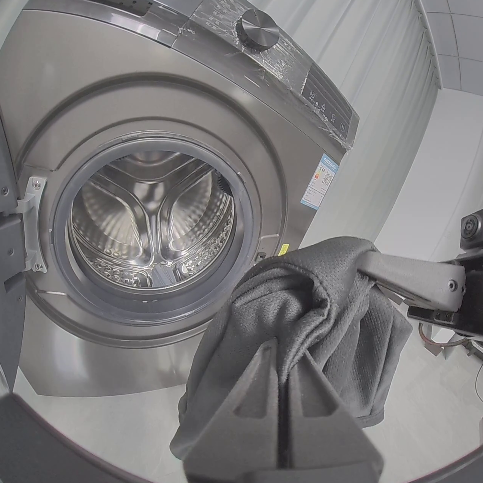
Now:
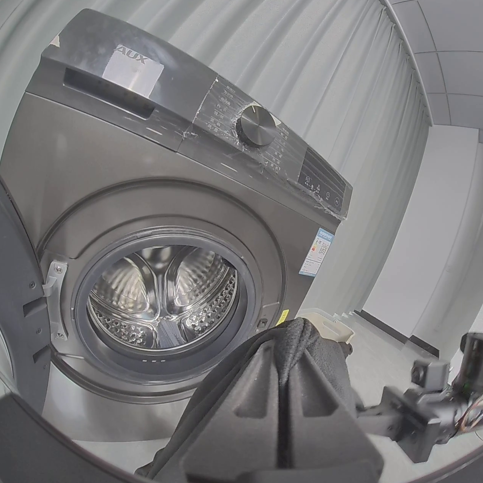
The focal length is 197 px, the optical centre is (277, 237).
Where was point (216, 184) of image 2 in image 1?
[212, 84]
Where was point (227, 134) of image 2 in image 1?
[226, 33]
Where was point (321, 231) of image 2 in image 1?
[325, 157]
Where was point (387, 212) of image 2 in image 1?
[390, 171]
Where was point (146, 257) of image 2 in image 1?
[140, 197]
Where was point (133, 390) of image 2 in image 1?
[121, 333]
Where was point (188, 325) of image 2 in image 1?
[184, 270]
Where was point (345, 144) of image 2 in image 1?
[350, 93]
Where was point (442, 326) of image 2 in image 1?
hidden
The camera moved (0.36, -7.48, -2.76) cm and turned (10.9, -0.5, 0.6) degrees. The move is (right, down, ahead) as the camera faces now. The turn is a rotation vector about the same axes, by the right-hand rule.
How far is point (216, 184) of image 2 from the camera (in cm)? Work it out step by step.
In image 1: (212, 84)
Lens distortion: too large to triangulate
Depth by eye: about 26.3 cm
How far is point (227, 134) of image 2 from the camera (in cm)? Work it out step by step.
In image 1: (226, 33)
Lens distortion: too large to triangulate
Depth by eye: about 23.8 cm
